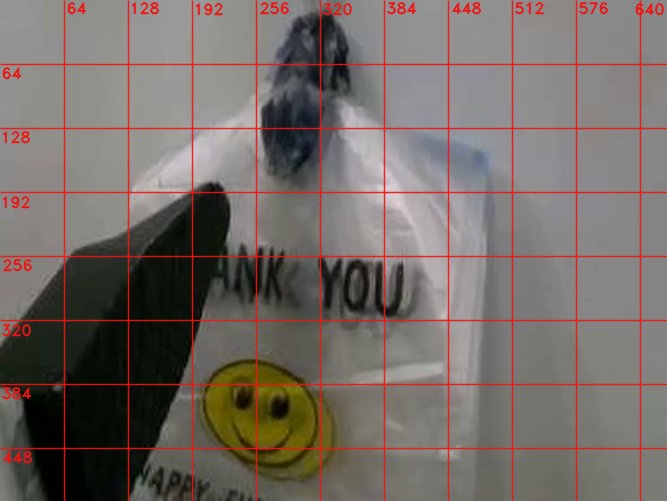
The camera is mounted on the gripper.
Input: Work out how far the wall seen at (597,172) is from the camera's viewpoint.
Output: 0.422m.
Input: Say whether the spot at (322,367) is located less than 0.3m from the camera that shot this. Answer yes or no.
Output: No.
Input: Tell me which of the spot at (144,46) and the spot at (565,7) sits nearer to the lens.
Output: The spot at (565,7).
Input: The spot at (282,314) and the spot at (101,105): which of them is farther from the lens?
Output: The spot at (101,105).
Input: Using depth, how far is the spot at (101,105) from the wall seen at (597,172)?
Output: 0.472m.
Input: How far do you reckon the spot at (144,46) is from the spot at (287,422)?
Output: 0.313m.
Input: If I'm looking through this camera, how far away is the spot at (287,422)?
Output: 0.461m.
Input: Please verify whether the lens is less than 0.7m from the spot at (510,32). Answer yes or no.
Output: Yes.
